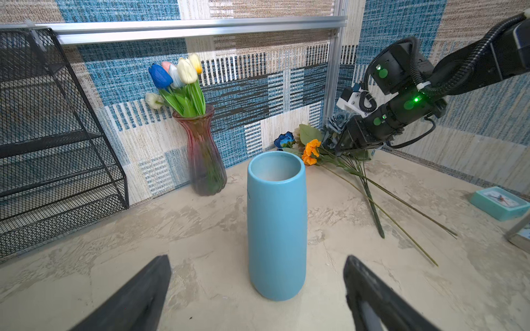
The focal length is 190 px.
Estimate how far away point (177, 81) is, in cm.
37.5
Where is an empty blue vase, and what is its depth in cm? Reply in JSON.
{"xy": [277, 223], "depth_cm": 22.1}
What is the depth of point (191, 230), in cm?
43.1
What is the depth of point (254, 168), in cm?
24.2
